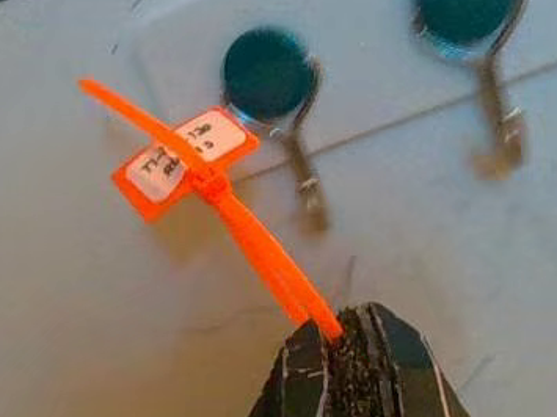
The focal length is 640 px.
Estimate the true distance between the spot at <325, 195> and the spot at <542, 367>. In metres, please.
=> Roughly 0.060 m
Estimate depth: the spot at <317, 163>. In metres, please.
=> Roughly 0.135 m
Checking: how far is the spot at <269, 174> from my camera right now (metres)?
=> Roughly 0.136 m
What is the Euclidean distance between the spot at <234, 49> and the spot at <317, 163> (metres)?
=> Roughly 0.029 m
